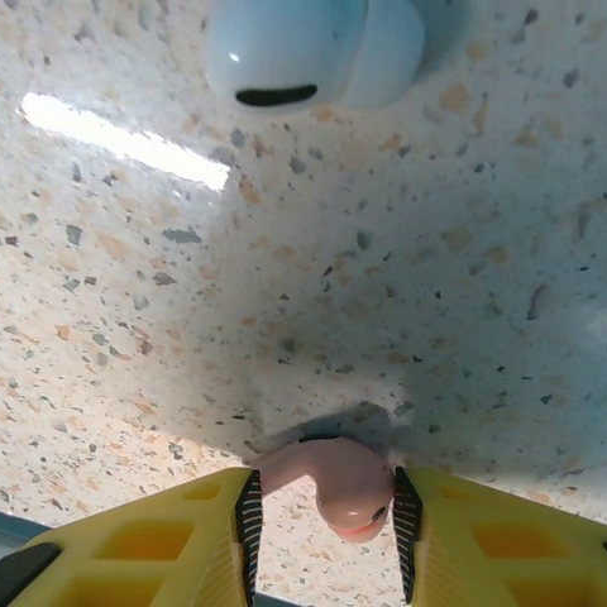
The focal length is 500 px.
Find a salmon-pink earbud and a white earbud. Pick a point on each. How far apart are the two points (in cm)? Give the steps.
Salmon-pink earbud: pixel (335, 481), depth: about 8.9 cm
White earbud: pixel (312, 51), depth: about 4.8 cm
Gap in the image plane: about 5.6 cm
Depth gap = 8.9 - 4.8 = 4.1 cm
Distance = sqrt(gap in the image plane^2 + depth gap^2) = sqrt(5.6^2 + 4.1^2) = 6.9 cm
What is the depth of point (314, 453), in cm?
9.3
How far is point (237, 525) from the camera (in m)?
0.07
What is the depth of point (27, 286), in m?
0.08
